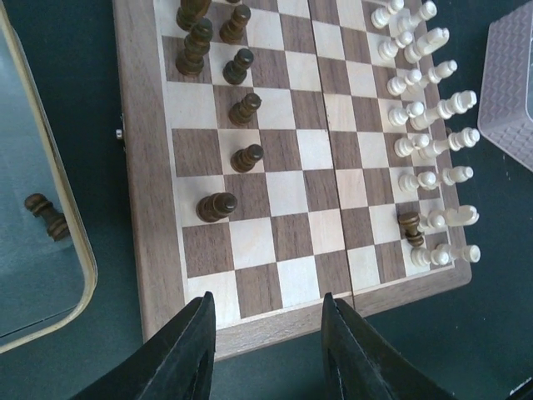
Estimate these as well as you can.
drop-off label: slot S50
Query: Is the gripper currently to the right of the board at pixel (287, 192), so that it must move left? (yes/no)
Result: no
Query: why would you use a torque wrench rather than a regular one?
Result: It lets you tighten a fastener to a set torque so you don't over- or under-tighten it.
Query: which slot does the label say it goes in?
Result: It goes in slot S50.
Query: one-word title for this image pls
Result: Chess
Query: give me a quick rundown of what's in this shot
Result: A wooden chessboard sits on a dark green surface, with dark pieces along one side and white pieces lined up on the other. A tray on the left holds one dark piece lying on its side, and part of a pale container shows at the upper right. Two black gripper fingers reach in from the bottom.
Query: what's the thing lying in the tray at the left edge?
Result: It's a dark brown wooden chess piece on its side.
